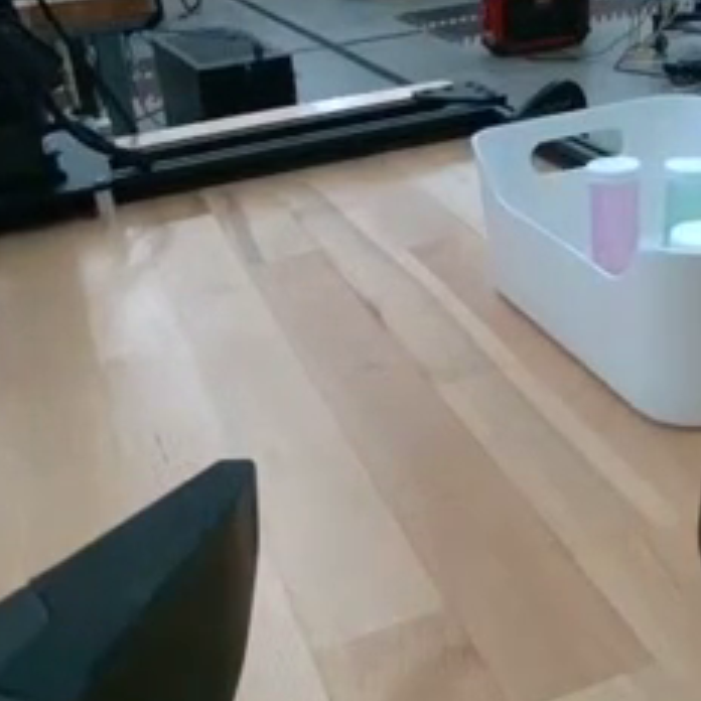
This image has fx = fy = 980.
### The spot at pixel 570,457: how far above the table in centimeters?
0.0

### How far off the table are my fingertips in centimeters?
16.1

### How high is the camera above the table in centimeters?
23.0

